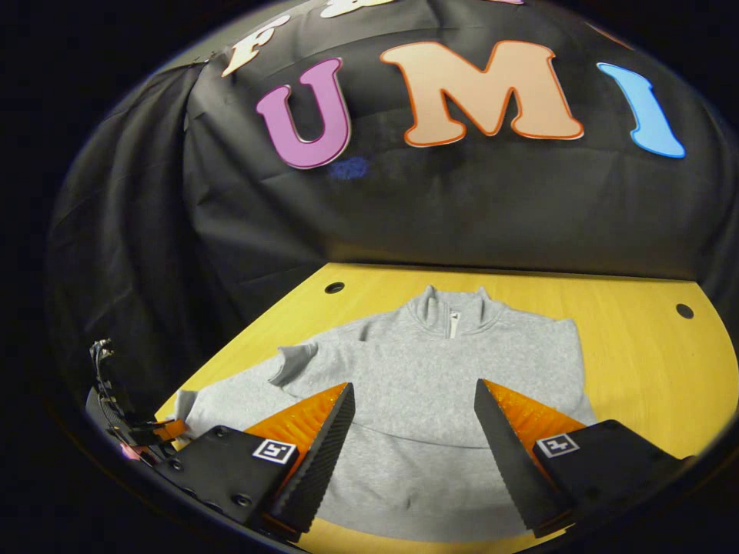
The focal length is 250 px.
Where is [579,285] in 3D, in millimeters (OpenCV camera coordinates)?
(452, 17, 397)

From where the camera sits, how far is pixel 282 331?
54.9cm

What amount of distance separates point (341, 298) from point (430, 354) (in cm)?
31.1

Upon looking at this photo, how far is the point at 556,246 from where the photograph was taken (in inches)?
16.16

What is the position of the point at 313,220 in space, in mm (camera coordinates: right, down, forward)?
(-157, -174, 654)

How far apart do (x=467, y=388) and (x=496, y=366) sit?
0.189 feet

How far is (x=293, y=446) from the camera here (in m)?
0.071

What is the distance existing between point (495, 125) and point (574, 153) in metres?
0.173

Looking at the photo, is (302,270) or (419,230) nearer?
(419,230)

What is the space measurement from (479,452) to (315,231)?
0.668m

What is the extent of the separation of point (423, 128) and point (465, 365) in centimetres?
50.0

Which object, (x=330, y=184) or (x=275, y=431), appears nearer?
(x=275, y=431)

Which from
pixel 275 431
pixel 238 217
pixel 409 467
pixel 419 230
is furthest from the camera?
pixel 238 217

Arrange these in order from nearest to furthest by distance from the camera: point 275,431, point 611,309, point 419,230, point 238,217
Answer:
1. point 275,431
2. point 611,309
3. point 419,230
4. point 238,217

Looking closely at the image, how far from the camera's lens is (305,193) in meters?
0.612

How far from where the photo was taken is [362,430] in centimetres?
27.2

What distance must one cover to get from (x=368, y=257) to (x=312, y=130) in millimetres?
414

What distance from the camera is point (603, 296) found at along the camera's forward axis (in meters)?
0.337

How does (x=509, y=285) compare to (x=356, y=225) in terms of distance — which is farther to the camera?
(x=356, y=225)

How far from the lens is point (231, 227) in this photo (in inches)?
29.59

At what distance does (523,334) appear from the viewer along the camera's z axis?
32.5 centimetres

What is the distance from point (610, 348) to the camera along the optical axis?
236mm

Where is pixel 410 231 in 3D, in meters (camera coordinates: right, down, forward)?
(0.094, -0.120, 0.565)
